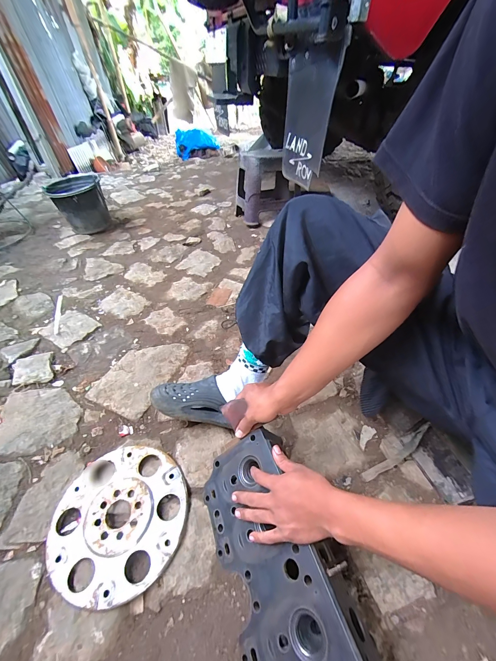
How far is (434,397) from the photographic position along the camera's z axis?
404mm

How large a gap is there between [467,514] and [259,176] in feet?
4.63

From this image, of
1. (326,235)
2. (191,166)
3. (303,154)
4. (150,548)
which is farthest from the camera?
(191,166)

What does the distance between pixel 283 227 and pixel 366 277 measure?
20.5 centimetres

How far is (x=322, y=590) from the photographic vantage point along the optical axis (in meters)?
0.37

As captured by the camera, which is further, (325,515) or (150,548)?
(150,548)

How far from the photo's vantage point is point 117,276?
1165 millimetres

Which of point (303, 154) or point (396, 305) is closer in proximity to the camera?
point (396, 305)

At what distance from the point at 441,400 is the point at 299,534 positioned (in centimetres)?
27.9

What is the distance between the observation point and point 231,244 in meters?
1.34

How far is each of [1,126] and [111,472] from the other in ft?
8.59

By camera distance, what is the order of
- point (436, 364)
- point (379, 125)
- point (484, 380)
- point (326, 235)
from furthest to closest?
point (379, 125), point (326, 235), point (436, 364), point (484, 380)

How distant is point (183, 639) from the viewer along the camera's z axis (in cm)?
45.2

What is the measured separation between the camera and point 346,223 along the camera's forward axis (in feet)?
1.51

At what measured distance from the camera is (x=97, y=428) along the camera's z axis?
0.69m

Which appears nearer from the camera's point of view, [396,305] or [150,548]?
[396,305]

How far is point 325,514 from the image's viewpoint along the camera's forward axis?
36.3 centimetres

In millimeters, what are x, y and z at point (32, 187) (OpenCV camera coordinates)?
(-1401, -927, 1778)

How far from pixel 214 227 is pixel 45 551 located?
1378 mm

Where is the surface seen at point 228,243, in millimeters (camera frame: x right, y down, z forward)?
(-94, -426, 1341)

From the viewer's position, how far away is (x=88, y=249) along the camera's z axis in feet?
4.27

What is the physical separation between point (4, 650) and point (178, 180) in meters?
2.26

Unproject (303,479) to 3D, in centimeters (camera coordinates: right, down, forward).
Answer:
(8.3, 22.3, 41.0)
